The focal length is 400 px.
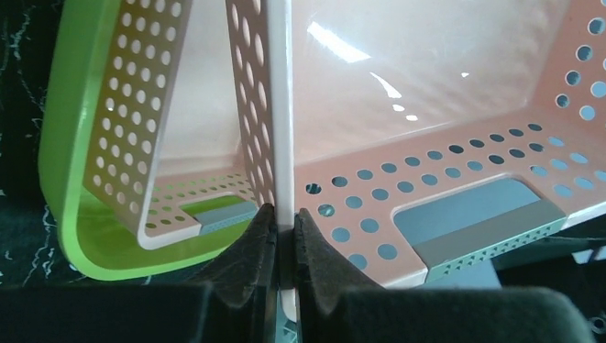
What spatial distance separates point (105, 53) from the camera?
19.8 cm

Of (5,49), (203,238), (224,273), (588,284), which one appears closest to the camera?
(224,273)

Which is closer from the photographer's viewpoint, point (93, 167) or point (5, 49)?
point (5, 49)

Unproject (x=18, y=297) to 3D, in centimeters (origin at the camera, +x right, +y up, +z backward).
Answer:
(-2.4, -1.1, -3.3)

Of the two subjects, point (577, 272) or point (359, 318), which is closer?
point (359, 318)

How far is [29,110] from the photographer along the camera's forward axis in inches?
10.05

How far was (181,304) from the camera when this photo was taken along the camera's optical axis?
34 millimetres

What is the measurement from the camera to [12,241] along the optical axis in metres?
0.282

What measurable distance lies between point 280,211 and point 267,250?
0.070ft

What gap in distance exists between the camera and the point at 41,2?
0.236m

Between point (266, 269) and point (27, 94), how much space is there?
24.7cm

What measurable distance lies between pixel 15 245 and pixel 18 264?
18 mm

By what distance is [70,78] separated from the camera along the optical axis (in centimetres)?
21.5

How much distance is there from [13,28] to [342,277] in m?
0.257

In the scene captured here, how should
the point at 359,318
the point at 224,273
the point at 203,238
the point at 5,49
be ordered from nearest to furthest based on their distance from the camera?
the point at 359,318
the point at 224,273
the point at 5,49
the point at 203,238

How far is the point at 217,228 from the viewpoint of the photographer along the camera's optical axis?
1.114 feet

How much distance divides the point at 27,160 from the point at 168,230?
4.26 inches

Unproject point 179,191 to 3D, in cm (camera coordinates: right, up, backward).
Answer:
(-11.1, -1.8, -35.4)

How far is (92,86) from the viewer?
0.200 meters

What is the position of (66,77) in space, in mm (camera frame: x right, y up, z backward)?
(-135, 53, -219)

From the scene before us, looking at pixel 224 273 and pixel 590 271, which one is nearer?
pixel 224 273

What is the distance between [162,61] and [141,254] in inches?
5.84

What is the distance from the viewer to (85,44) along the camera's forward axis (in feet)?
0.651
